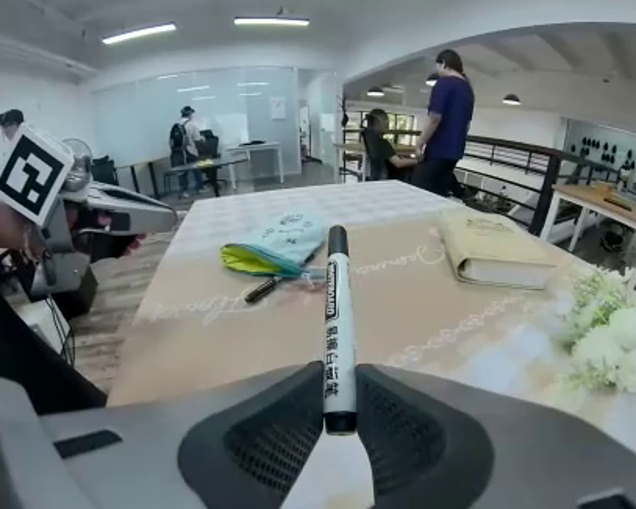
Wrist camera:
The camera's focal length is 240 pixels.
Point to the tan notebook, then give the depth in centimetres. (496, 245), 32 cm
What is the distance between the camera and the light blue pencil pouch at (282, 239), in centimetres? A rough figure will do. 38 cm
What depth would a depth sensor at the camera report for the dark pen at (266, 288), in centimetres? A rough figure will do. 32 cm
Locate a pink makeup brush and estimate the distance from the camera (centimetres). not in the image
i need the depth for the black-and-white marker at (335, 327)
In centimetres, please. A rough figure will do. 12 cm
